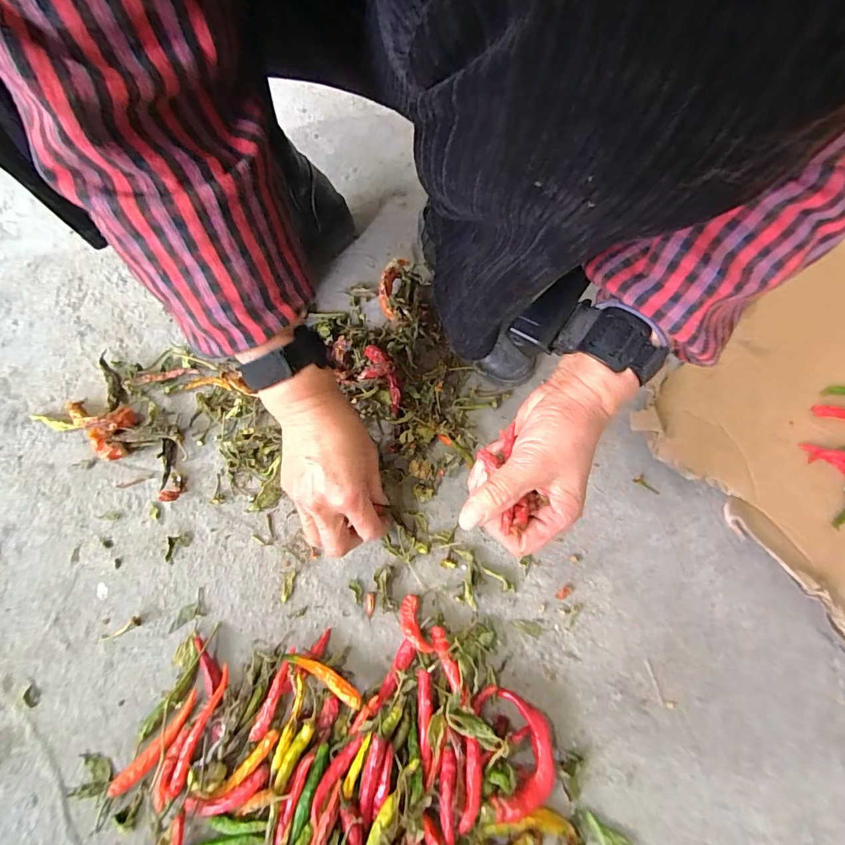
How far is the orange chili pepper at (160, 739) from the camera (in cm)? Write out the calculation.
Opposite edges: (196, 696), (107, 797)
Actual span ~ 10.4 cm
Span in the image = sqrt((196 - 107)**2 + (797 - 696)**2) = 135 px
Focal length ~ 440 px
Depth = focal length * actual span / span in the image = 440 * 10.4 / 135 = 33.9 cm
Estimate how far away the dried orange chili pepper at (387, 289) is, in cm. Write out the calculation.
Opposite edges: (402, 258), (387, 319)
Actual span ~ 7.3 cm
Span in the image = sqrt((402 - 387)**2 + (319 - 258)**2) = 63 px
Depth = focal length * actual span / span in the image = 440 * 7.3 / 63 = 51.0 cm
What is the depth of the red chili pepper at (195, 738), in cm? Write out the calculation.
Opposite edges: (227, 664), (169, 799)
Actual span ~ 11.4 cm
Span in the image = sqrt((227 - 169)**2 + (799 - 664)**2) = 147 px
Depth = focal length * actual span / span in the image = 440 * 11.4 / 147 = 34.1 cm
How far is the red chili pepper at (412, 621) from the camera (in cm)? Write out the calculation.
Opposite edges: (407, 595), (424, 653)
Actual span ~ 5.2 cm
Span in the image = sqrt((424 - 407)**2 + (653 - 595)**2) = 60 px
Depth = focal length * actual span / span in the image = 440 * 5.2 / 60 = 38.1 cm
